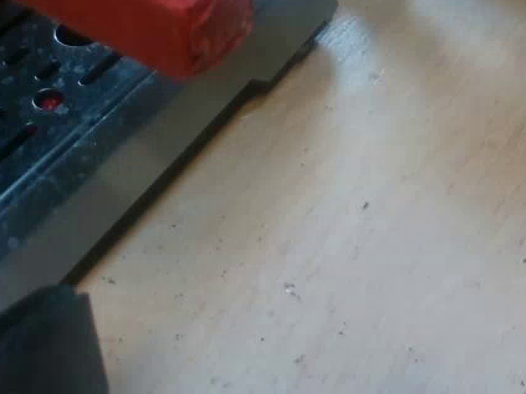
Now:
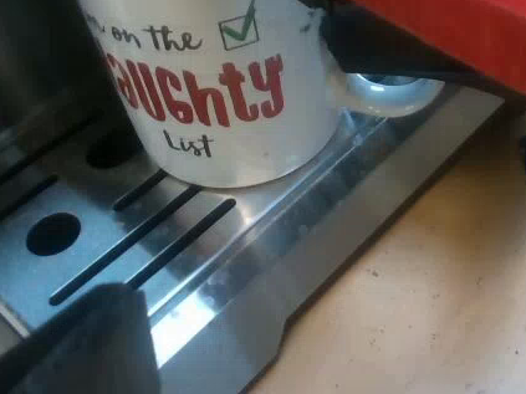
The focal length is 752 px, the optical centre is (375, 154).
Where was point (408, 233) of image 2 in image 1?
[147, 235]
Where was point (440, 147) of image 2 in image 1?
[173, 142]
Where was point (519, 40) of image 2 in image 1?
[157, 25]
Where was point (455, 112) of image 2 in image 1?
[186, 105]
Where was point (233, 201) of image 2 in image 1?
out of view
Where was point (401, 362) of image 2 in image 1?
[142, 368]
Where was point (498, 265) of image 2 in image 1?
[242, 255]
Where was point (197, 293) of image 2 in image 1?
out of view
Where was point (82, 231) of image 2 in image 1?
out of view
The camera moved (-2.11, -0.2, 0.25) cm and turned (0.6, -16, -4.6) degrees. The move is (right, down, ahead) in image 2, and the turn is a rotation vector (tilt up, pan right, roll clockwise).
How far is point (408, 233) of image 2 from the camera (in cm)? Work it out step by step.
Same point in image 1: (147, 235)
Lens distortion: small
With the camera's turn undone = (147, 235) rotated by (-0.6, 16, 4.6) degrees = (358, 230)
Parallax in x = 358 - 408 = -50 px
Pixels from centre = 358 - 375 = -17 px
Depth = (focal length × move right - pixels from centre × move ahead) / parallax = (752 × (-2.11) - (-17) × 0.25) / (-50) = (-1586.72 - (-4.25)) / (-50) = -1582.47 / (-50) = 31.6 cm
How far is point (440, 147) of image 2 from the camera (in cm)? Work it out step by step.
Same point in image 1: (173, 142)
Lens distortion: small
With the camera's turn undone = (173, 142) rotated by (-0.6, 16, 4.6) degrees = (389, 143)
Parallax in x = 389 - 440 = -51 px
Pixels from centre = 389 - 375 = 14 px
Depth = (focal length × move right - pixels from centre × move ahead) / parallax = (752 × (-2.11) - 14 × 0.25) / (-51) = (-1586.72 - 3.5) / (-51) = -1590.22 / (-51) = 31.2 cm
